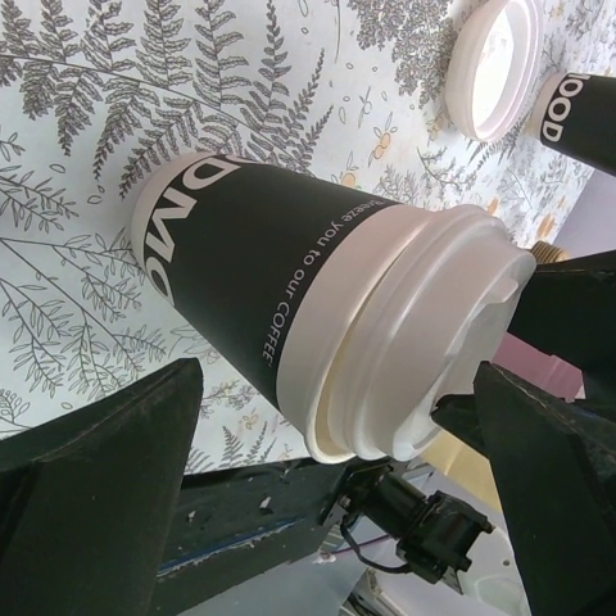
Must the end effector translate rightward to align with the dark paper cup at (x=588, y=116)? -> Yes
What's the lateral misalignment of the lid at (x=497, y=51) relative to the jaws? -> Around 10.2 centimetres to the right.
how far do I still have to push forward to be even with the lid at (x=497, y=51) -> The lid at (x=497, y=51) is 26.5 centimetres ahead.
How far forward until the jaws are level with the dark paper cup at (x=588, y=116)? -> 32.6 centimetres forward.
